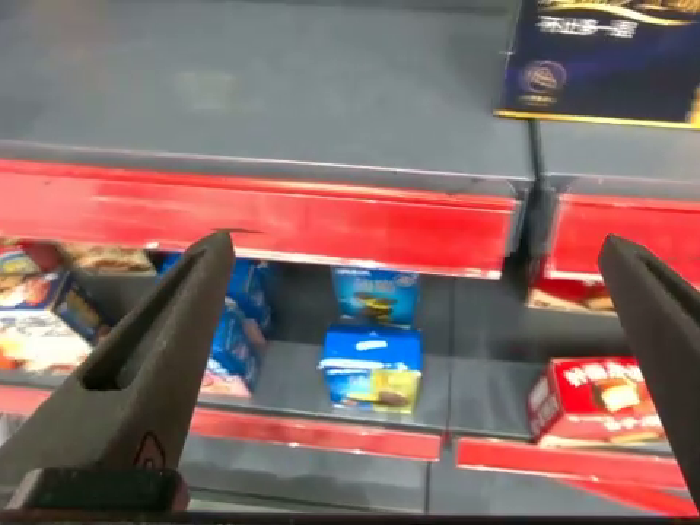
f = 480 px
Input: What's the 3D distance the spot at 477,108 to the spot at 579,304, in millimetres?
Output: 455 mm
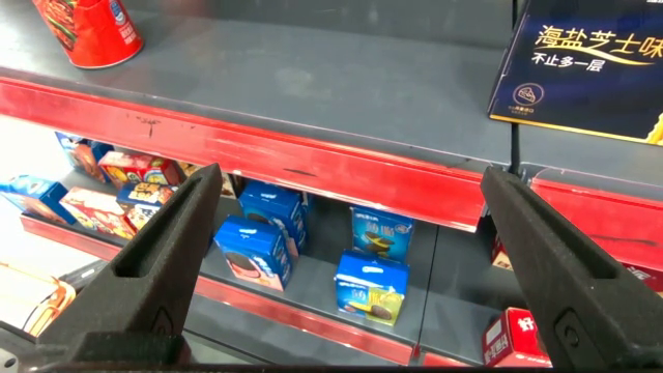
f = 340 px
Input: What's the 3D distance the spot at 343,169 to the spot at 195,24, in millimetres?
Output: 265 mm
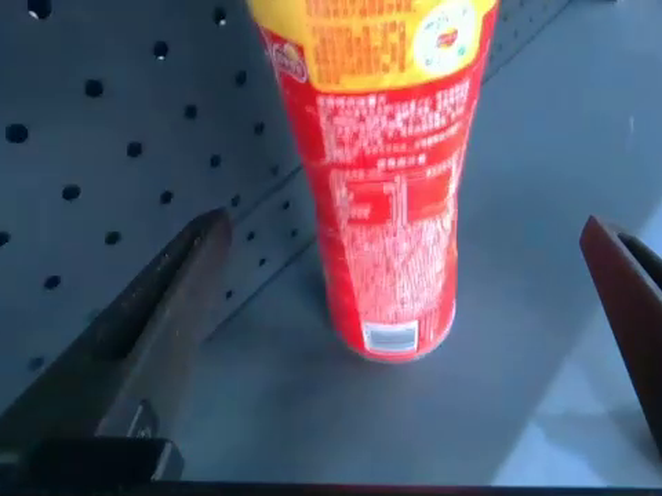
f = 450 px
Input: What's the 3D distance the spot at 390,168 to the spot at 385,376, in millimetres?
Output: 129 mm
